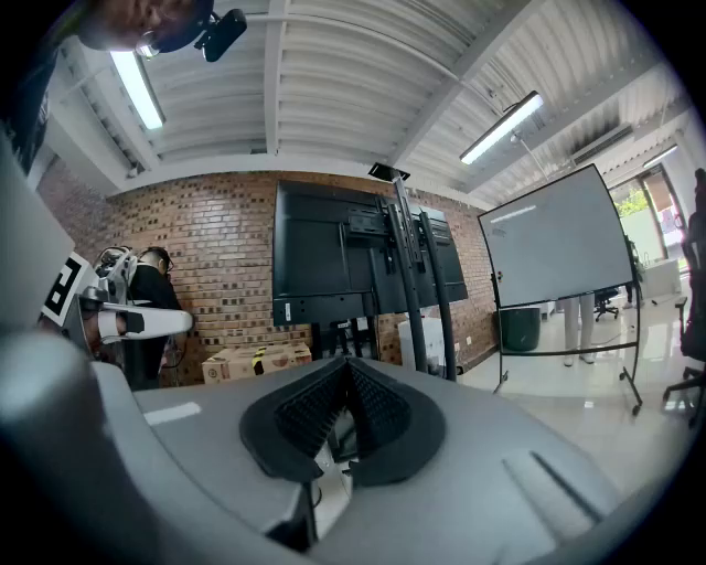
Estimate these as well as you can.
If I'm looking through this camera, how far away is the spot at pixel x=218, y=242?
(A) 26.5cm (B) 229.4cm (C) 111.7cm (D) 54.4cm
C
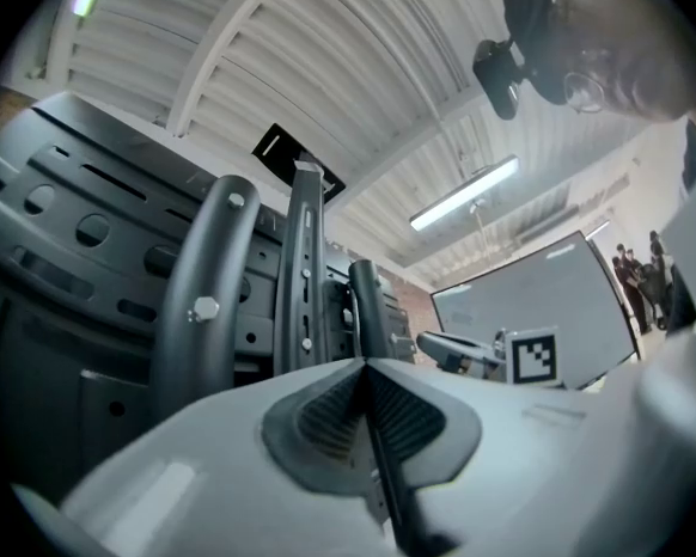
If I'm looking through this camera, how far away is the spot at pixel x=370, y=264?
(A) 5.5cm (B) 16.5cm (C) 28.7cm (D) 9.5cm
C
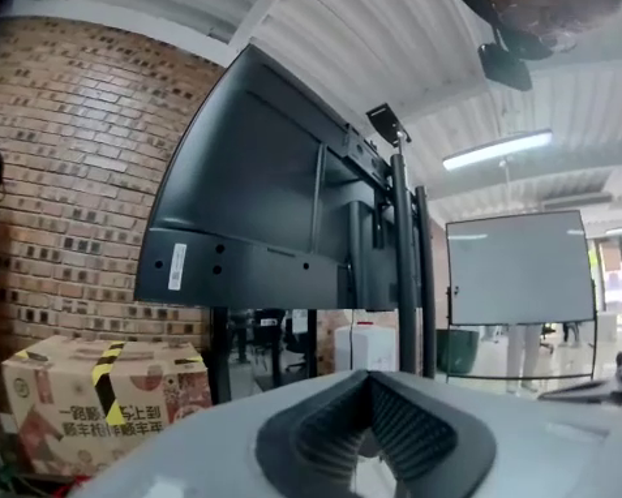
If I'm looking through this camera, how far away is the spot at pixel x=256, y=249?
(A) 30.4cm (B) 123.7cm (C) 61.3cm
A
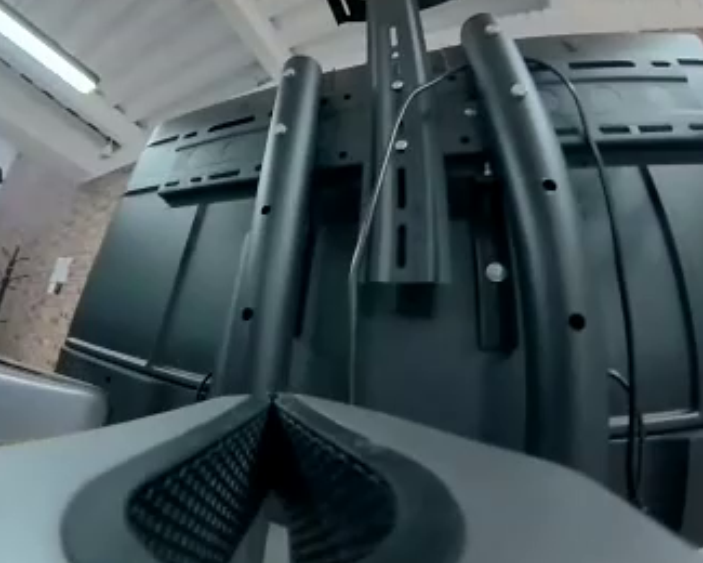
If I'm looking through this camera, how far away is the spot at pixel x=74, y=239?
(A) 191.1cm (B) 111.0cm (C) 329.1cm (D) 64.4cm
A
